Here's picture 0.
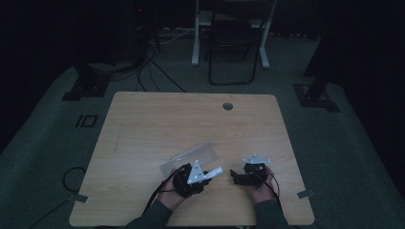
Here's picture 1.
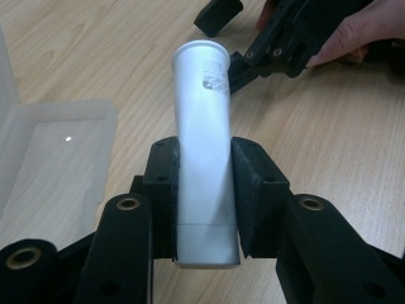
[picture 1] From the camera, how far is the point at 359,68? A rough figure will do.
232 mm
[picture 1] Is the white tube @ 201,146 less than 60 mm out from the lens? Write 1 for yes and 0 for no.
0
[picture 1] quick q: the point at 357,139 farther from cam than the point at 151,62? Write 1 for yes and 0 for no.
0
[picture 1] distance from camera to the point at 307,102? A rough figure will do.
215 mm
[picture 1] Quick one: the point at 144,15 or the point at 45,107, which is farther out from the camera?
the point at 144,15
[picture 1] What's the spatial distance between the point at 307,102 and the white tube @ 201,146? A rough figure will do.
146 mm
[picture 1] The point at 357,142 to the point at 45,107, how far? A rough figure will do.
237 mm
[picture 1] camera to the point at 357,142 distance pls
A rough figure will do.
194 mm
